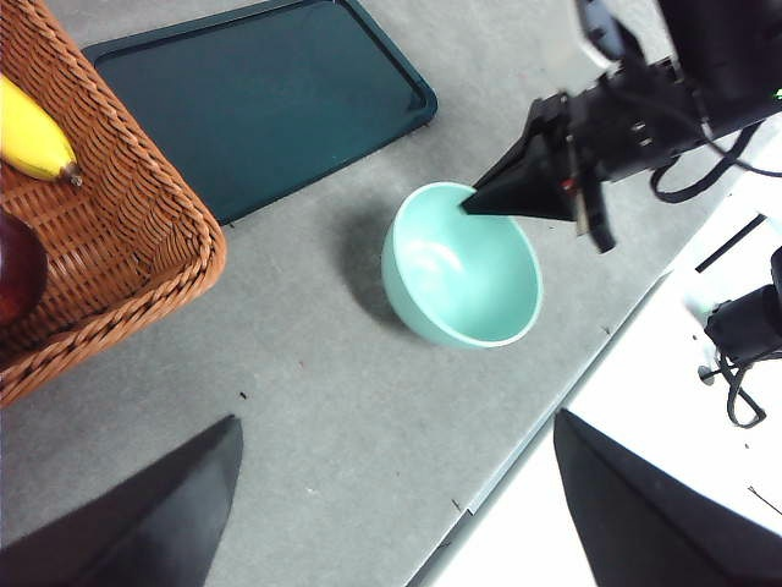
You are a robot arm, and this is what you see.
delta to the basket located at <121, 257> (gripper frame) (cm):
17.5 to the left, then 2.9 down, then 22.9 forward
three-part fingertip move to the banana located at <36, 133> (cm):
20.7 to the left, then 4.6 up, then 22.2 forward
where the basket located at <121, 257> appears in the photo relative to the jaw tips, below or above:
above
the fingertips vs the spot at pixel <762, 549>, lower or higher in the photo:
higher
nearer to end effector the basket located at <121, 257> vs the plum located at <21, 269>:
plum
